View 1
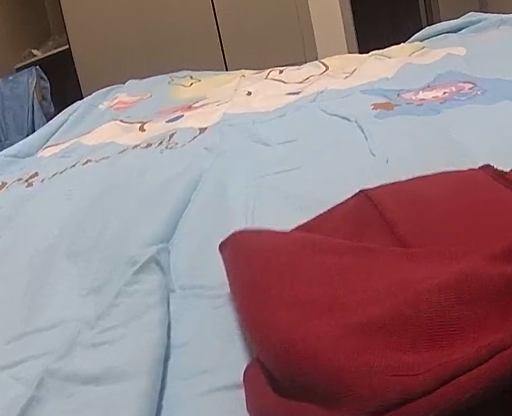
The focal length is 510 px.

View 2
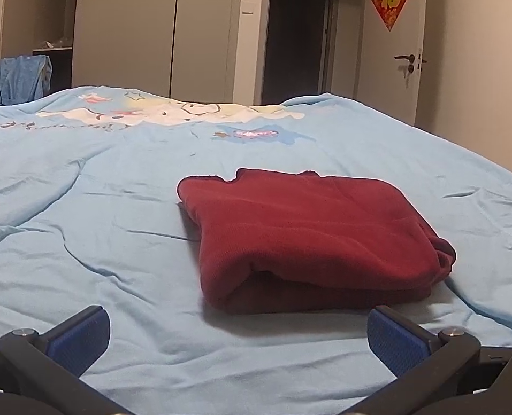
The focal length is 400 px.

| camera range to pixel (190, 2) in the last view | 283.6 cm |
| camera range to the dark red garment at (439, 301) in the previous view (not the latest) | 15.1 cm |
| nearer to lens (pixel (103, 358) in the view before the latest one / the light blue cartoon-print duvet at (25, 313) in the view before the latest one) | pixel (103, 358) in the view before the latest one |
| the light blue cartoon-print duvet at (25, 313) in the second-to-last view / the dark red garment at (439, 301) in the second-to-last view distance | 26.8 cm |
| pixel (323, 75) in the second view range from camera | 447.8 cm |
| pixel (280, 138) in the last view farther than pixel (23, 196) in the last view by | 53.7 cm |
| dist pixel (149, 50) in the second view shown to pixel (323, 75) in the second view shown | 226.9 cm |
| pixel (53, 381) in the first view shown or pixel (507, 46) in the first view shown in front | pixel (53, 381) in the first view shown |
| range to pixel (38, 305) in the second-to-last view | 31.9 cm |
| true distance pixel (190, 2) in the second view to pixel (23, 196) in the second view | 289.2 cm |
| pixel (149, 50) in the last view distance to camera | 292.3 cm |
